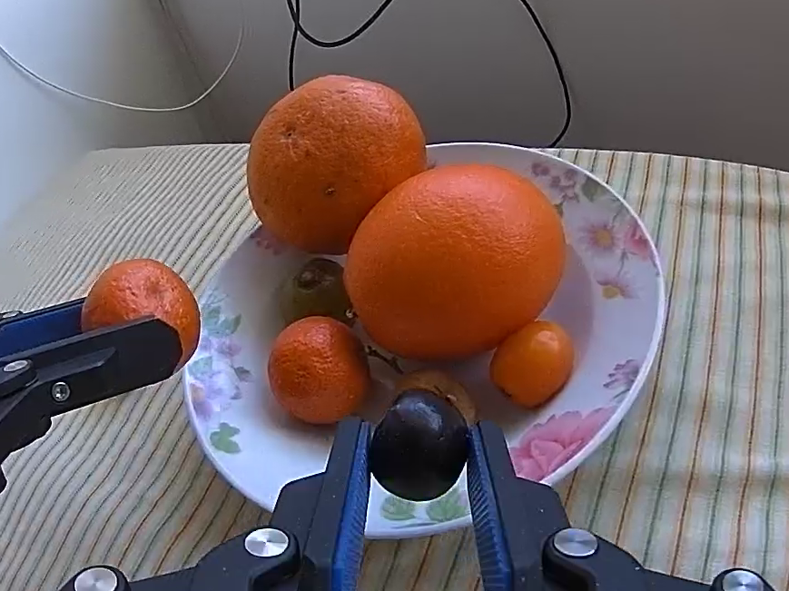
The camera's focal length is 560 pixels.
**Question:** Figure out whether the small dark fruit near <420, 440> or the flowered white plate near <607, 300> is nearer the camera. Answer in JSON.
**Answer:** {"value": "small dark fruit"}

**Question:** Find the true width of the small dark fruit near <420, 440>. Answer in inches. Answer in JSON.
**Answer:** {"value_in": 0.7}

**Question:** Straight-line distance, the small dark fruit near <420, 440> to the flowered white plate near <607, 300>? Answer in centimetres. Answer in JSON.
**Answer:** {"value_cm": 10.2}

